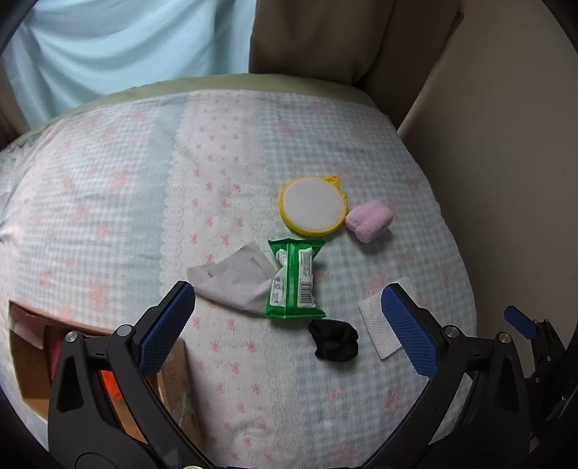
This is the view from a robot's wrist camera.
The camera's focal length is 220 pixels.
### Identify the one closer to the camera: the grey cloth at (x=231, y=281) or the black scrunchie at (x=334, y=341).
The black scrunchie

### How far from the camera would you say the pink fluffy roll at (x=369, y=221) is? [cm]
Approximately 31.8 cm

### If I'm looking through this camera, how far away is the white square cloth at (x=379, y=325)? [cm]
Approximately 28.8 cm

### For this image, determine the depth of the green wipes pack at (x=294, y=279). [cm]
Approximately 26.7 cm

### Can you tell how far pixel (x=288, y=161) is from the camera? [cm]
Approximately 40.3 cm

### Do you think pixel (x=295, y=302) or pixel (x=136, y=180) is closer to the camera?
Pixel (x=295, y=302)

